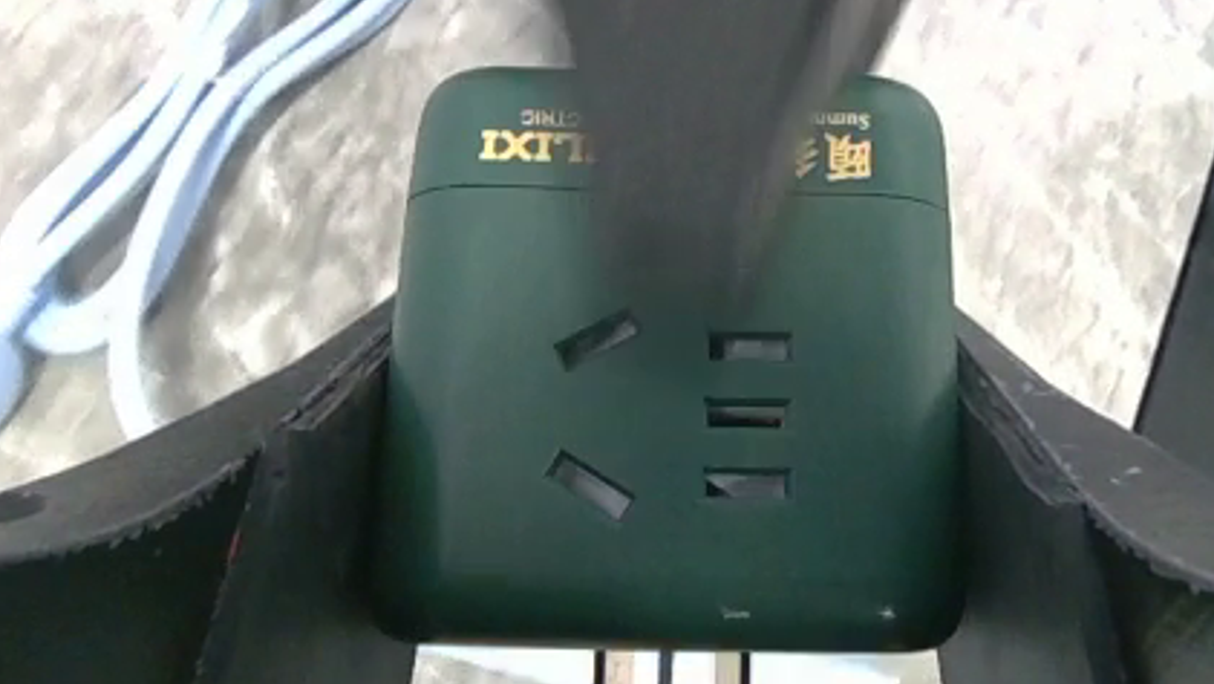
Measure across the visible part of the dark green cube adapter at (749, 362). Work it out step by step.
Actual size ≈ 5.5 cm
Endpoints: (392, 354), (951, 368)
Size in pixels = √((951 - 392)² + (368 - 354)²) = 559 px
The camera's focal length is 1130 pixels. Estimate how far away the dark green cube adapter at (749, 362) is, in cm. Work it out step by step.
Depth = focal length × actual size / size in pixels = 1130 × 5.5 / 559 = 11.1 cm
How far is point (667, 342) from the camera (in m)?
0.109
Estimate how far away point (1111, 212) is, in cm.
46.8
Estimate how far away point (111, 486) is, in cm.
8.3
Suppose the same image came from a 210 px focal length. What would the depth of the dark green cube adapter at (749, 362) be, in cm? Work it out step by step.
Depth = focal length × actual size / size in pixels = 210 × 5.5 / 559 = 2.1 cm
